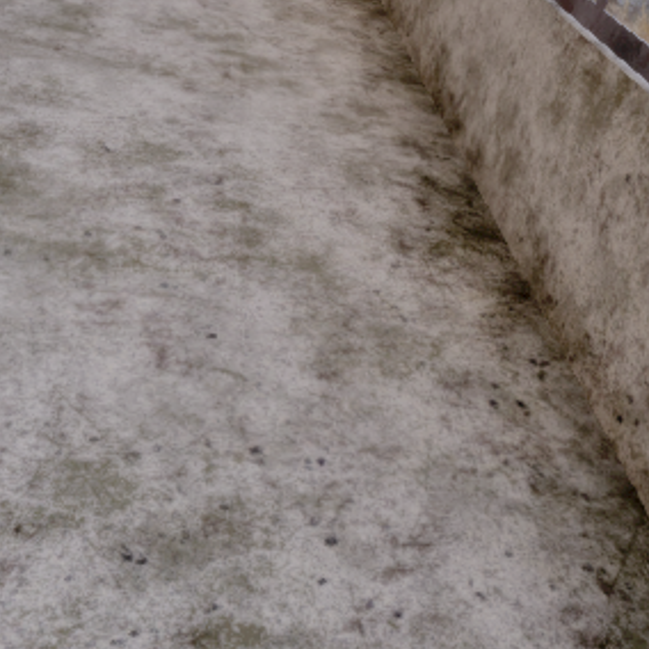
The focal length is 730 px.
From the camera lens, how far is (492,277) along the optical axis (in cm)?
257

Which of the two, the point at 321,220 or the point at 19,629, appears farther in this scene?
the point at 321,220

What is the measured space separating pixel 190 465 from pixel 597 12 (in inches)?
73.4

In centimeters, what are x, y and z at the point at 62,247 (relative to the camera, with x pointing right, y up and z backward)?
(-80, 25, -223)

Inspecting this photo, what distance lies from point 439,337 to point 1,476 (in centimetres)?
127

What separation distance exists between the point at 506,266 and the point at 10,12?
9.15 ft

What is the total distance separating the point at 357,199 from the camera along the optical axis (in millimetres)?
2801

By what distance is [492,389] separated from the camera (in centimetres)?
213

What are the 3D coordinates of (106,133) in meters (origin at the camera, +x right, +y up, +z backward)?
(-0.86, 0.76, -2.81)

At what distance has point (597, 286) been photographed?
216cm

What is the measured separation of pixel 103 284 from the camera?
2.14 meters

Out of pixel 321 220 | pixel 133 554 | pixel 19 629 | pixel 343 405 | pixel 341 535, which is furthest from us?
pixel 321 220

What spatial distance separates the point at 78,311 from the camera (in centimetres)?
203

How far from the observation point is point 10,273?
2.09 meters

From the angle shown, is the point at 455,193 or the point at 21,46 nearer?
the point at 455,193

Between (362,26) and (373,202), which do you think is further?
(362,26)

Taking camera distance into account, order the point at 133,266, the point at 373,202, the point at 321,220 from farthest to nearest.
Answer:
the point at 373,202 → the point at 321,220 → the point at 133,266

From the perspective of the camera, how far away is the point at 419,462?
1.88m

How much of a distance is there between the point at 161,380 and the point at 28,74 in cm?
190

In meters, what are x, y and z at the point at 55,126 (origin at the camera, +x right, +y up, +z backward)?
(-1.05, 0.78, -2.77)

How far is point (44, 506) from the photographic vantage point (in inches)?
62.3

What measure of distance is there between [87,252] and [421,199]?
1331 millimetres

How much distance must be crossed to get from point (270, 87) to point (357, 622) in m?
2.62
